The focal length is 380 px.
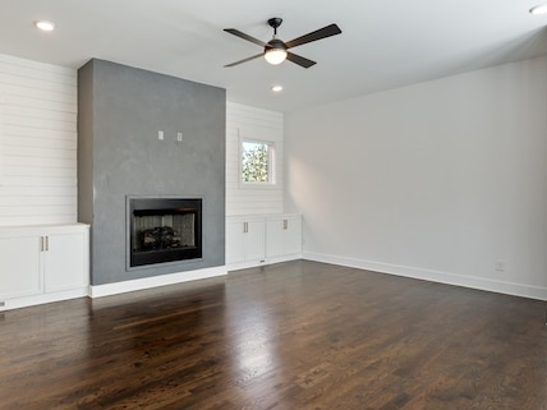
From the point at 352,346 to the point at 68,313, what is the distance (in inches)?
117

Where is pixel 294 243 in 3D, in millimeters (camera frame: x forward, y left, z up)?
(7685, -380, -759)

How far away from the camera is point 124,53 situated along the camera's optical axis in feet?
14.5

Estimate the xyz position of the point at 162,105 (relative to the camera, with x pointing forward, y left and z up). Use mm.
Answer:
(5296, 1603, 1436)

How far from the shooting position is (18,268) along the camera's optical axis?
158 inches

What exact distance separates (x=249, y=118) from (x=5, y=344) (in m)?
5.57

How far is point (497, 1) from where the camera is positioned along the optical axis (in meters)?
3.64

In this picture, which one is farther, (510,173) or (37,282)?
(510,173)

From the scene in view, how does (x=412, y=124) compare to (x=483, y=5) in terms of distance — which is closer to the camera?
(x=483, y=5)

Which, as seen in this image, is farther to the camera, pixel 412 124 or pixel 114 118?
pixel 412 124

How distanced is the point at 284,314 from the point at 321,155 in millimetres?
3968

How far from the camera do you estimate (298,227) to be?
7745 mm

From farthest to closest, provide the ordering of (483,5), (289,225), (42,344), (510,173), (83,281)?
(289,225), (510,173), (83,281), (483,5), (42,344)

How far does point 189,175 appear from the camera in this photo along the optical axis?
18.5ft

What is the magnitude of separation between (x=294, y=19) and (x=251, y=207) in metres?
4.27

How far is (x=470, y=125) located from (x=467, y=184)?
83 centimetres

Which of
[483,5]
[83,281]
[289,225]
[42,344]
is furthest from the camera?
[289,225]

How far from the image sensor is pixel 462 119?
19.2 ft

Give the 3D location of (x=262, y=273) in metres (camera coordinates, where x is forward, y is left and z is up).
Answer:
(6.32, 0.21, -1.14)

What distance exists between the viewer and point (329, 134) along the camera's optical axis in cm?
734

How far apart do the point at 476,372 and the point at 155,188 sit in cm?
412

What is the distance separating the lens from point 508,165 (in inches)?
217

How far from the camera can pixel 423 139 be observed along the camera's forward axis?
624 cm
